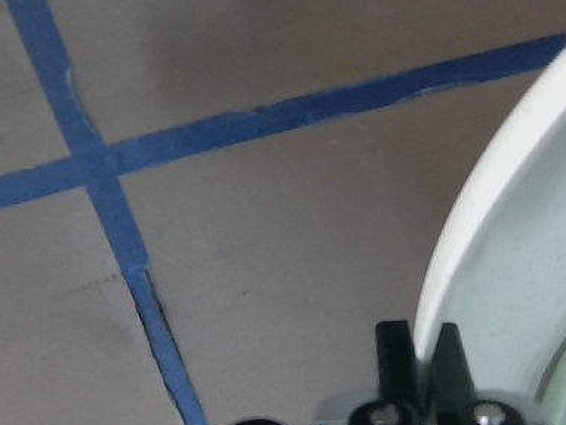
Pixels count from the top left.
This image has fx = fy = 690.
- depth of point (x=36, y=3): 0.190 meters
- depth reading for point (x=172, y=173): 0.216 meters
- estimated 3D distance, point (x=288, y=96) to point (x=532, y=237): 0.086 meters
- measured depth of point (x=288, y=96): 0.207 meters
